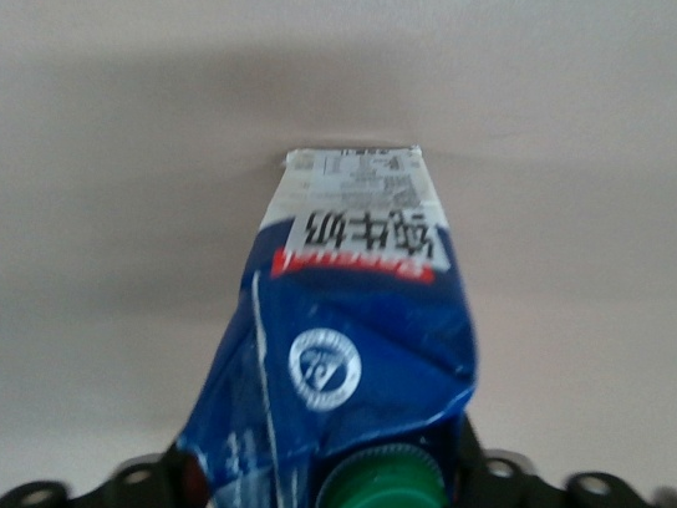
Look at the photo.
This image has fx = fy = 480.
Which sits further from the lens, the spot at (546, 260) or the milk seen at (349, 314)? Use a full sentence. Answer: Comparing the spot at (546, 260) and the milk seen at (349, 314), the more distant object is the spot at (546, 260).
Estimate depth: the spot at (126, 448). Report lengths in inches. Use a full sentence. Answer: Looking through the camera, the spot at (126, 448) is about 14.7 inches away.
Judging from the image, how far is the milk seen at (349, 314) from the spot at (126, 448), in inches? Use a full sentence. Answer: The segment joining the milk seen at (349, 314) and the spot at (126, 448) has a length of 12.9 inches.
From the camera's point of view, which is nearer: the spot at (492, 191) or the spot at (299, 334)? Use a full sentence. Answer: Looking at the spot at (492, 191) and the spot at (299, 334), the camera sits closer to the spot at (299, 334).
Is it the spot at (413, 349) or the spot at (75, 204) that's closer to the camera? Use a full sentence. Answer: Comparing the spot at (413, 349) and the spot at (75, 204), the smaller distance from the camera belongs to the spot at (413, 349).
How far is the spot at (299, 334) located from the spot at (380, 91), in inches? Use a full sentence. Answer: The direct distance between the spot at (299, 334) and the spot at (380, 91) works out to 6.9 inches.
